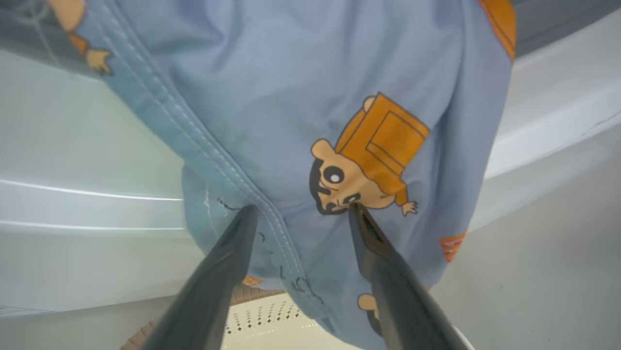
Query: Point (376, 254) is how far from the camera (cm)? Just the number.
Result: 7.4
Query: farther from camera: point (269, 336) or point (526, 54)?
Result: point (269, 336)
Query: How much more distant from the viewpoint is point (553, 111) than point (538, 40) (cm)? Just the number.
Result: 4.0
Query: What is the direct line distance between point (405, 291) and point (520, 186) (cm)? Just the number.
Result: 21.4
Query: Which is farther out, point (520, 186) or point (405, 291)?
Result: point (520, 186)
